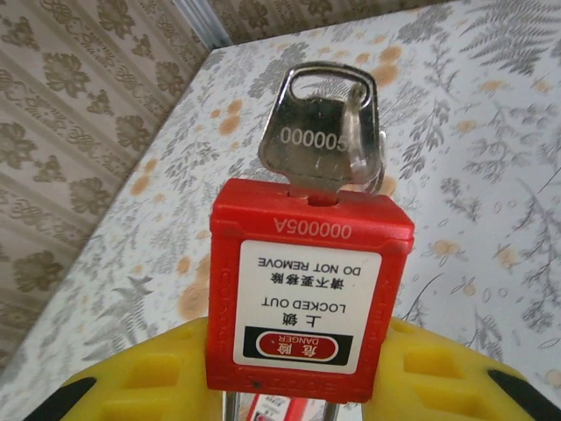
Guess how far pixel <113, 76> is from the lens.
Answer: approximately 0.59 m
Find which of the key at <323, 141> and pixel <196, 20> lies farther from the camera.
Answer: pixel <196, 20>
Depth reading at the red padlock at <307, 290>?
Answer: approximately 0.07 m
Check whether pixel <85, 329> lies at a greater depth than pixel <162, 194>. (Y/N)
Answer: N
